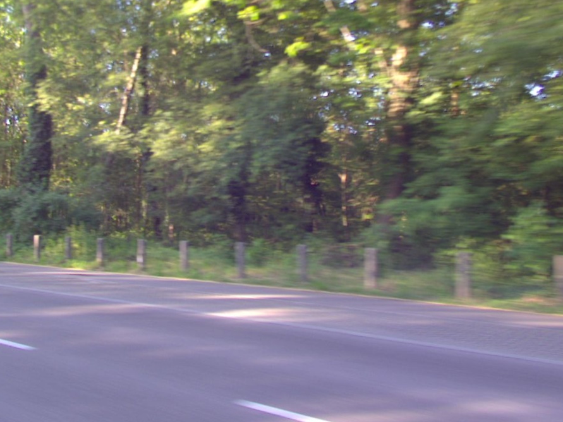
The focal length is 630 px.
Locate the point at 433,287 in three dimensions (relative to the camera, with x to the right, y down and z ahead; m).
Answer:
(2.84, 1.40, 12.36)

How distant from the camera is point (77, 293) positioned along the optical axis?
11596 mm

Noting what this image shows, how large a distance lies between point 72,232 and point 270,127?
7551 millimetres

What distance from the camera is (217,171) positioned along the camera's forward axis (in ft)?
59.3

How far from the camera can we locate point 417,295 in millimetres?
12096

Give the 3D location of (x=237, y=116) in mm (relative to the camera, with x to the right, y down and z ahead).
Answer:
(-1406, -2922, 19904)

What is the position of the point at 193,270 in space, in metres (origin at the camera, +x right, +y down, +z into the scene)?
(-2.23, 1.45, 15.66)

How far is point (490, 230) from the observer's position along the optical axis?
1421cm

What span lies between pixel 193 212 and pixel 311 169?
5.51 meters

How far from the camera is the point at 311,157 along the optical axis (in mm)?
18159

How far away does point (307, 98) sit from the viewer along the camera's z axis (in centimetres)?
1823

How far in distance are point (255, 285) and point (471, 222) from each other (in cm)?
518

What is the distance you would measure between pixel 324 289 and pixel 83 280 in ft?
18.3

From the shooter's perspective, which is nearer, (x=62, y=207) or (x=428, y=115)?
(x=428, y=115)

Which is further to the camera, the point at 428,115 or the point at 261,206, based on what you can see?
the point at 261,206

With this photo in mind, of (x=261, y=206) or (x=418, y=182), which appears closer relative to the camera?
(x=418, y=182)

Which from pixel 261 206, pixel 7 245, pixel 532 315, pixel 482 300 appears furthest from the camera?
pixel 7 245

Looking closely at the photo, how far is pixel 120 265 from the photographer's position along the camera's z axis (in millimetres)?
17289

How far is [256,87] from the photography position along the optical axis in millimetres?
20094

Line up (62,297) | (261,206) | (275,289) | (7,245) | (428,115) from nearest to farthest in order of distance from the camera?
(62,297) → (275,289) → (428,115) → (261,206) → (7,245)

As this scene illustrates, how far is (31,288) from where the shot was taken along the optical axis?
41.0ft

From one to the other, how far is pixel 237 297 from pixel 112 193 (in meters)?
16.9

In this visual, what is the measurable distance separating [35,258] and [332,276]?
1039cm
